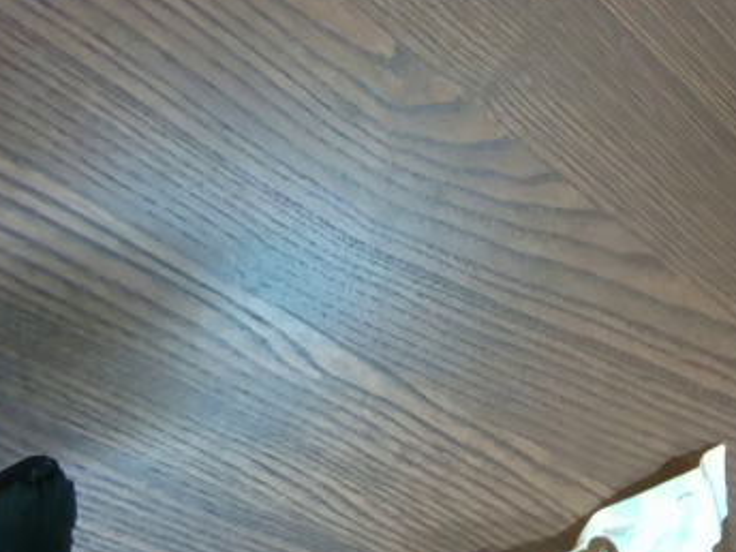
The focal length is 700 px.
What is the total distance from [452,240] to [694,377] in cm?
17.4

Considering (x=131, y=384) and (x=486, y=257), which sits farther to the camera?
(x=486, y=257)

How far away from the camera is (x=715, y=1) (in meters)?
0.368

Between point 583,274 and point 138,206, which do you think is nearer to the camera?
point 138,206

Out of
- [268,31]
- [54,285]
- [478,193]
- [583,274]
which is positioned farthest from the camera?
[583,274]

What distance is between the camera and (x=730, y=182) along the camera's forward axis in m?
0.378

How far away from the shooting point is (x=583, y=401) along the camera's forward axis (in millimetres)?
341

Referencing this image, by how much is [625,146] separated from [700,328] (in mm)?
113

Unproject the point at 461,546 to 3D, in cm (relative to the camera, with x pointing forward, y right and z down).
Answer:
(31.7, 4.3, 12.3)

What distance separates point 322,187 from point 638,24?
196 mm

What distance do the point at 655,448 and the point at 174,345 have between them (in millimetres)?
255

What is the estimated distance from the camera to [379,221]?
294mm

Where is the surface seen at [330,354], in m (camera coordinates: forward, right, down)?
(0.288, -0.015, 0.032)

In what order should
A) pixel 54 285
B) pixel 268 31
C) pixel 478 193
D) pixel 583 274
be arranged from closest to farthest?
pixel 54 285 < pixel 268 31 < pixel 478 193 < pixel 583 274

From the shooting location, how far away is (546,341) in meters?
0.331

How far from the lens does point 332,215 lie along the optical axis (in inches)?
11.23

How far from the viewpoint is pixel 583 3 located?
332mm

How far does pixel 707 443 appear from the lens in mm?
380

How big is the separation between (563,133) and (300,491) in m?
0.203

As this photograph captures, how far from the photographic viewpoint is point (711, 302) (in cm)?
37.7

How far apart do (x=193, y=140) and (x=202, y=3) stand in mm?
51

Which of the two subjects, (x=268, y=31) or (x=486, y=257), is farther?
(x=486, y=257)

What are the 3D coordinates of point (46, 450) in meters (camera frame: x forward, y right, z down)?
(0.249, -0.109, 0.059)
